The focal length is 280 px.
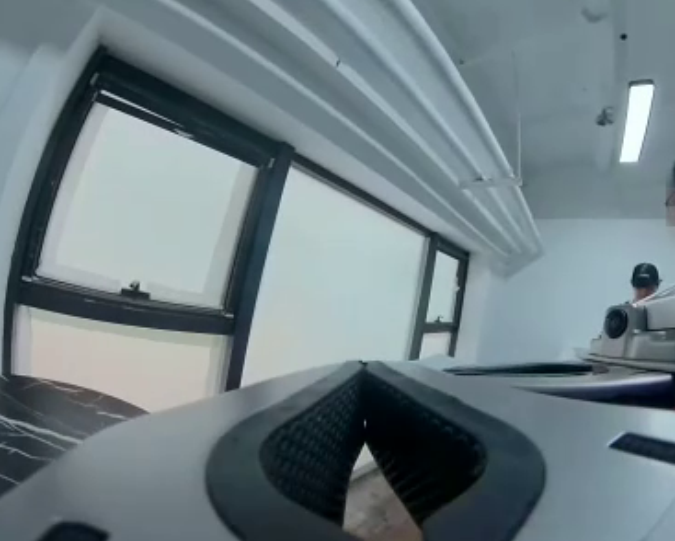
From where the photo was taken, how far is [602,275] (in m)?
2.597

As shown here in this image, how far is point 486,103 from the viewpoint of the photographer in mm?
2250

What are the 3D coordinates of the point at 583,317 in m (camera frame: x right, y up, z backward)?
(2.931, -0.667, -2.664)

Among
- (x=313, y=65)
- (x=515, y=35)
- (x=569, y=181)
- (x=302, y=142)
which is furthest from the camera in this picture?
(x=569, y=181)

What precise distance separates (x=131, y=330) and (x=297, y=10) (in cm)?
130.9

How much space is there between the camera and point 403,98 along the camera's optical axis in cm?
101.2

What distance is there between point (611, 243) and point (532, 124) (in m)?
1.833

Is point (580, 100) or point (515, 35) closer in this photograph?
point (515, 35)

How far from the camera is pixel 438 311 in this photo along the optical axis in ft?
9.153

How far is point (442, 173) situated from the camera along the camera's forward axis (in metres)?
1.714

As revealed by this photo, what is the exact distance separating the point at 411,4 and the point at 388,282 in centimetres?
177.5

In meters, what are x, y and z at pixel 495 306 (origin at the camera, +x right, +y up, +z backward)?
(2.019, -0.508, -3.286)

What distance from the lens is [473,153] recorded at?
1.333 meters

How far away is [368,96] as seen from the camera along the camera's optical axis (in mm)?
1091

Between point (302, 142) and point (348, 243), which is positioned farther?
point (348, 243)

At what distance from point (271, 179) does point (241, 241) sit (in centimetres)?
32.4

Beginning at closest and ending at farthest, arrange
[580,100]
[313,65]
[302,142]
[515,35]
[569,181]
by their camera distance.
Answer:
1. [313,65]
2. [302,142]
3. [515,35]
4. [580,100]
5. [569,181]

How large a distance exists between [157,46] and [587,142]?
413.5 centimetres

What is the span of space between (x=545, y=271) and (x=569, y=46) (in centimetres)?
268.0

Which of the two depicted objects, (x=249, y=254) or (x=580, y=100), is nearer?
(x=249, y=254)

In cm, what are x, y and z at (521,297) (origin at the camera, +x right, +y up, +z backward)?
(240.4, -41.2, -325.5)

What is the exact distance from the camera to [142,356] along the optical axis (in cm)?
103.5

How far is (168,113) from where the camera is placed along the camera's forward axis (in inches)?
35.77
